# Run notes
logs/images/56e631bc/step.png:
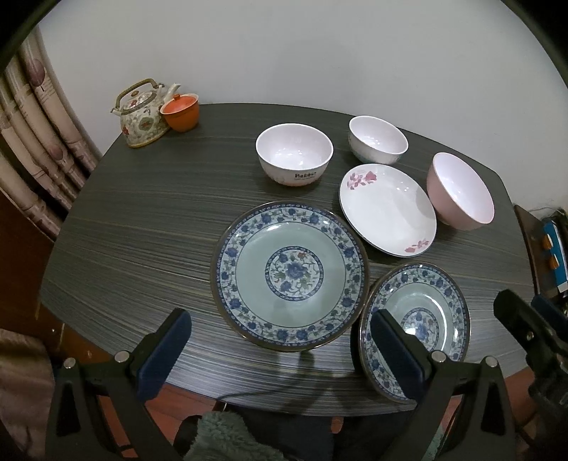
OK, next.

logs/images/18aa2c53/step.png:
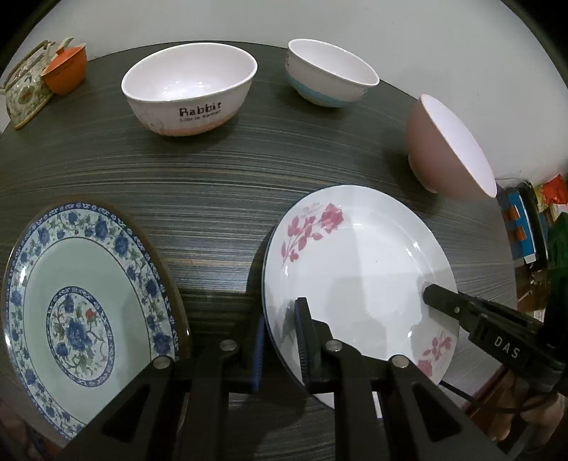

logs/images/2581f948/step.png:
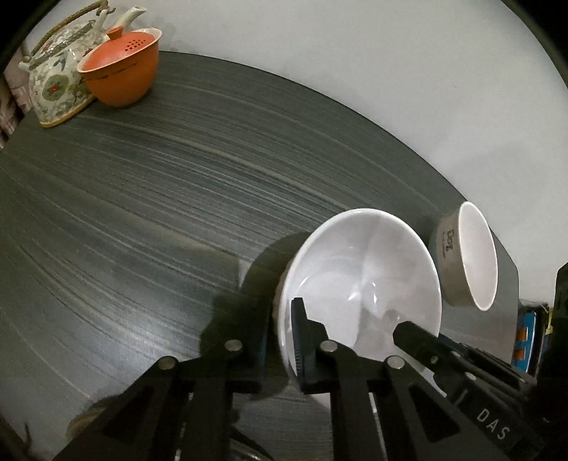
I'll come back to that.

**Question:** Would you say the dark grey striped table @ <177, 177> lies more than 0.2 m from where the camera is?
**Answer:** no

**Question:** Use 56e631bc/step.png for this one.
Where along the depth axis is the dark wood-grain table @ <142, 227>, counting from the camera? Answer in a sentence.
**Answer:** It's 0.326 m away.

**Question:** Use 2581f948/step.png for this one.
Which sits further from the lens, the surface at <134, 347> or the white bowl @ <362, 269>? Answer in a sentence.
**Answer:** I'd go with the white bowl @ <362, 269>.

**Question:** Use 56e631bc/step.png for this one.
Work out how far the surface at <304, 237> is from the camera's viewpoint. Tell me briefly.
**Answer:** 0.299 m.

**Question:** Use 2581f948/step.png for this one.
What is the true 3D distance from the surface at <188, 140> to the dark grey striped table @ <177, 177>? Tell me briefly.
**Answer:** Around 0.035 m, point to point.

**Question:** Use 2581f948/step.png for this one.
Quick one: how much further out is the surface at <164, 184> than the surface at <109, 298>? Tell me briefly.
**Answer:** About 0.026 m.

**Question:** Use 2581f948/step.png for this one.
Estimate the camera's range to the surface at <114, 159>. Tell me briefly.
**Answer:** Roughly 0.127 m from the viewpoint.

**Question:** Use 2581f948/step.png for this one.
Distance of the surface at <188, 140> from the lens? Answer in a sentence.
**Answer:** That's 0.147 m.

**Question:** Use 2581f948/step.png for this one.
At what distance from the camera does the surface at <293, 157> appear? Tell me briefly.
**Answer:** 0.166 m, roughly.

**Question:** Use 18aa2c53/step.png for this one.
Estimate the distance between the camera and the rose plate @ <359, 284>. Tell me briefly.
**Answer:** About 0.157 m from the camera.

